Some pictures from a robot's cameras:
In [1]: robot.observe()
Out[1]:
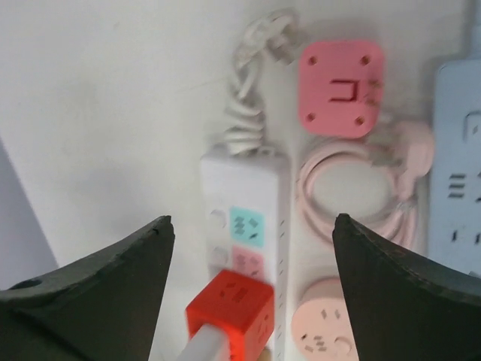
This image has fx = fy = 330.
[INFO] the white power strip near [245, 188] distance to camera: 27.1 centimeters
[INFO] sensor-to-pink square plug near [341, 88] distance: 21.4 centimeters
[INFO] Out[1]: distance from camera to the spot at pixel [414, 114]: 21.1 centimeters
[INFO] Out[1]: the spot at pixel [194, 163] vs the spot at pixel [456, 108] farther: the spot at pixel [194, 163]
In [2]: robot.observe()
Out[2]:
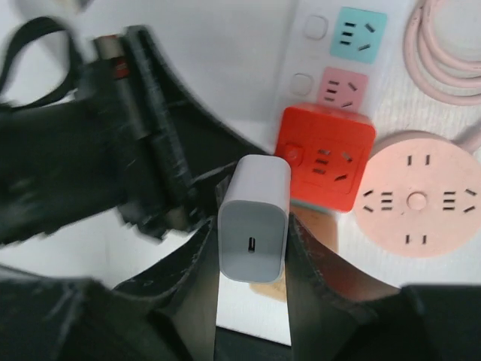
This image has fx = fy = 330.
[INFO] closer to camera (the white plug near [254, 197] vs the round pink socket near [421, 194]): the white plug
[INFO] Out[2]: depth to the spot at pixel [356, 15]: 22.6 centimeters
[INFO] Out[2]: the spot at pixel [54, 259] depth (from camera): 44.5 centimeters
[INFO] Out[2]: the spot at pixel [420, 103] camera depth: 25.2 centimeters
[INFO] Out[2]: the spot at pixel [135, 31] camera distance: 14.8 centimeters
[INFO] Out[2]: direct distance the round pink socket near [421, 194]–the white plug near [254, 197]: 18.1 centimeters
